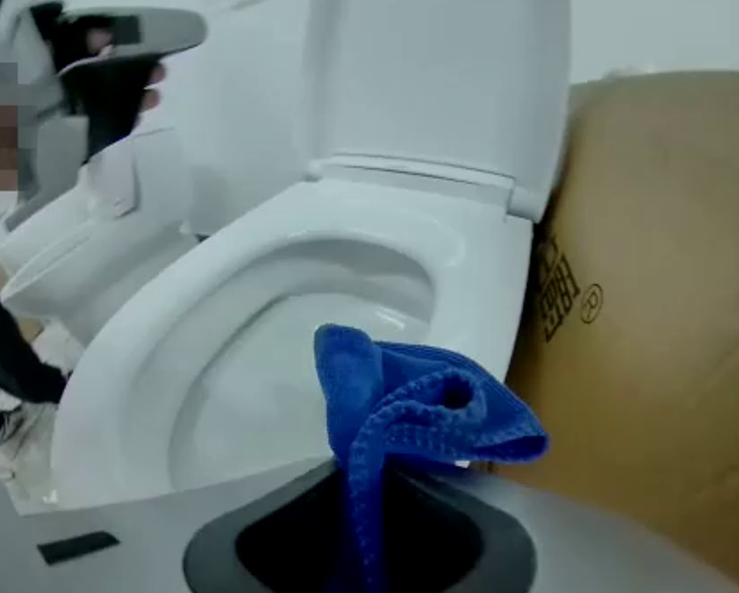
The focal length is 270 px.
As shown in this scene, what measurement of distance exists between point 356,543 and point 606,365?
171mm

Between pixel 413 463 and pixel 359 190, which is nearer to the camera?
pixel 413 463

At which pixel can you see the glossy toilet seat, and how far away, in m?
(145, 343), 0.214 m

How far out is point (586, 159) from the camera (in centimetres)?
23.6

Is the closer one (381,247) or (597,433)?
(597,433)

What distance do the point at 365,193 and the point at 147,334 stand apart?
1.095 ft

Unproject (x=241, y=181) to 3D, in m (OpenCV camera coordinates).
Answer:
(-0.497, -0.459, 0.962)

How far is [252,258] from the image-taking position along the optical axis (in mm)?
307

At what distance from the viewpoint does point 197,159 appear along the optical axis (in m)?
0.975

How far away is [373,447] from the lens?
0.087 metres

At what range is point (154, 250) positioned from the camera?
802 mm

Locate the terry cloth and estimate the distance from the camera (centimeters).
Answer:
(395, 433), 9.0 centimeters

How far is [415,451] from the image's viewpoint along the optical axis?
89 millimetres

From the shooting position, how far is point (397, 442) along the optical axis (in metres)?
0.089

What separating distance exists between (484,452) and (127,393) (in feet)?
0.915

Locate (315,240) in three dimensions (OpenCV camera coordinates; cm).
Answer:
(-6.7, -7.0, 32.5)

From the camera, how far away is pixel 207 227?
1190 millimetres

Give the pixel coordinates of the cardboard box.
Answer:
[732,343]

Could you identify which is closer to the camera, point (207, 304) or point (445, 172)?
point (207, 304)

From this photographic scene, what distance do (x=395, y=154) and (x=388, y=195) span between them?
0.090 meters
